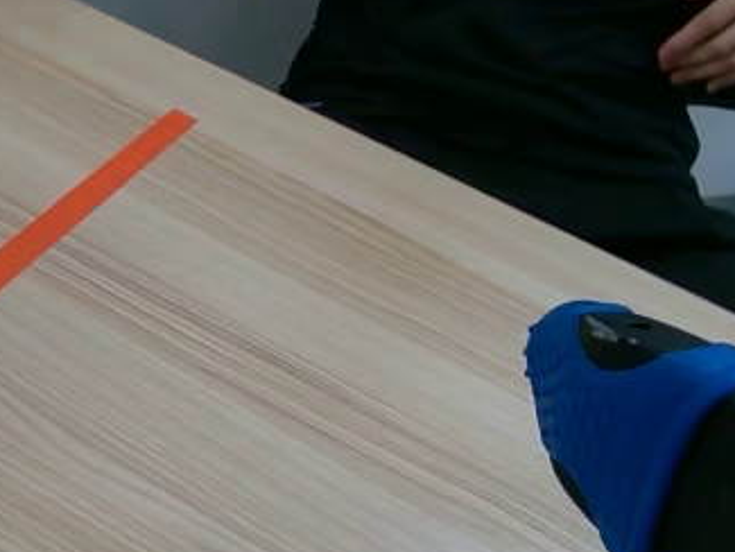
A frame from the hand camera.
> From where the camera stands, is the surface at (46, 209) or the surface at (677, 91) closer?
surface at (46, 209)
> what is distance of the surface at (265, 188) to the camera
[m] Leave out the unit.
0.545
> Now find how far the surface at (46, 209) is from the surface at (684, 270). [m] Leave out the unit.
0.578
